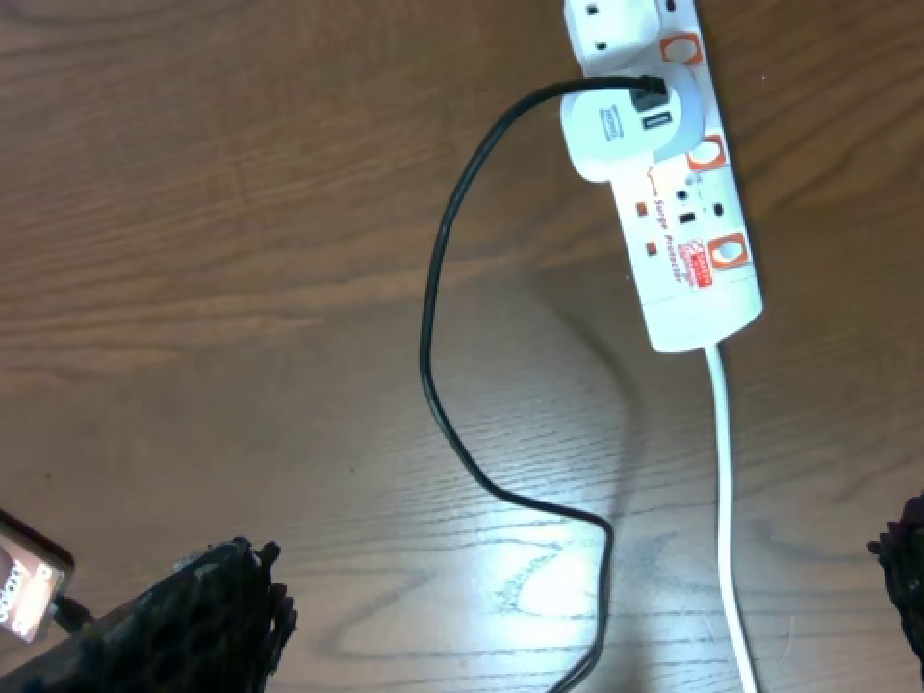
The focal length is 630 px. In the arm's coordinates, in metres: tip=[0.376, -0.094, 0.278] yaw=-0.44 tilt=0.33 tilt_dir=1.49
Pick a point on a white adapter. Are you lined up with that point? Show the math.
White adapter: at (647, 143)
Where the gripper would land: (614, 347)
Error right in the image ≈ 0.016 m
Error up in the image ≈ 0.107 m
Image right, in the arm's axes = (cos(yaw), sin(yaw)) = (cos(-0.44), sin(-0.44)) = (0.905, -0.426)
Image up, in the arm's axes = (-sin(yaw), cos(yaw)) = (0.426, 0.905)
Move = error right · image right + error up · image up = 0.016 · (0.905, -0.426) + 0.107 · (0.426, 0.905) = (0.060, 0.090) m
Goal = tip + move = (0.376, -0.094) + (0.060, 0.090) = (0.436, -0.004) m
Length of the move = √(0.060² + 0.090²) = 0.108 m
Lined up (within 0.02 m)? 0.108 ≥ 0.02, so no
